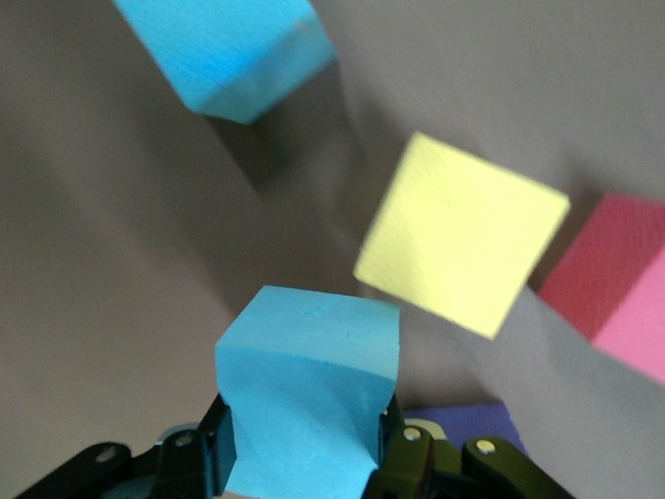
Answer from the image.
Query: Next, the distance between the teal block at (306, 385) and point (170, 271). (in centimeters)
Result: Just about 13.7 centimeters.
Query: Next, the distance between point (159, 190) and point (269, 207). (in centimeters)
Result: Just about 6.3 centimeters.
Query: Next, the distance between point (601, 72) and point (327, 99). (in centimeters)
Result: Just about 12.6 centimeters.
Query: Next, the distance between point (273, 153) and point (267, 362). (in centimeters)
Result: Just about 11.9 centimeters.
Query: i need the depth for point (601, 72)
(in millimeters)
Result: It's 181 millimeters away.
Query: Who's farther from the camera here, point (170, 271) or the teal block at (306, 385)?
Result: The more distant is point (170, 271).
